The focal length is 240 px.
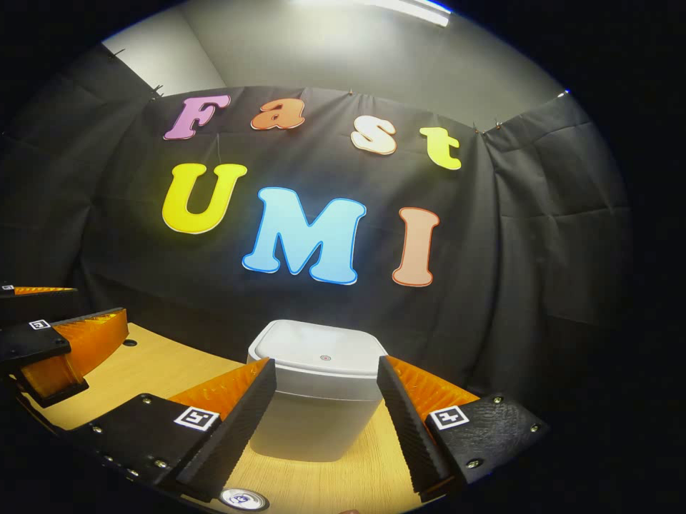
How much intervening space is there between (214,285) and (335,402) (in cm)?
56.5

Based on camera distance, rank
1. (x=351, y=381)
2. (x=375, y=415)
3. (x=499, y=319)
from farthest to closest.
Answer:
(x=499, y=319), (x=375, y=415), (x=351, y=381)

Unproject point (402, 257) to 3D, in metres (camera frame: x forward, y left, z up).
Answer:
(0.736, -0.199, -0.001)

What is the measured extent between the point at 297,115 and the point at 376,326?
94.9 centimetres

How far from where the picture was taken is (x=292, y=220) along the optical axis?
0.668 metres

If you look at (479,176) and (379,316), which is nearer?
(379,316)

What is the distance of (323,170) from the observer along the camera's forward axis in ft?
2.353

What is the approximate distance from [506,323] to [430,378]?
0.832m

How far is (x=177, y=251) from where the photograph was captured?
0.599m

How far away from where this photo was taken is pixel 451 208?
80.1cm

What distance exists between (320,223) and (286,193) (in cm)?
15.6

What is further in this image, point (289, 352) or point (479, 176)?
point (479, 176)

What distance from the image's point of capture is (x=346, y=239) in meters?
0.693

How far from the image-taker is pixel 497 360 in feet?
2.094

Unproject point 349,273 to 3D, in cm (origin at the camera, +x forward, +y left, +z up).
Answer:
(68.5, -2.1, -5.5)

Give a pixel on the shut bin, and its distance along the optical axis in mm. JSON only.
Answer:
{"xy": [318, 389], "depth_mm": 222}

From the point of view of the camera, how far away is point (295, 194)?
2.240 ft

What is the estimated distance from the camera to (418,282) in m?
0.738
